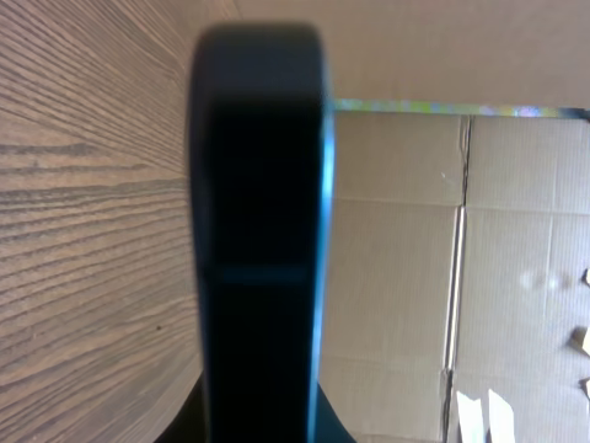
Relative to the camera, pixel x=476, y=389 sits at a depth of 964 mm.
Pixel x=476, y=291 has a depth from the camera of 965 mm.
Seen from the camera, pixel x=492, y=174 lies at a depth of 963 mm.
Pixel x=22, y=39 sits 177 mm from the camera.
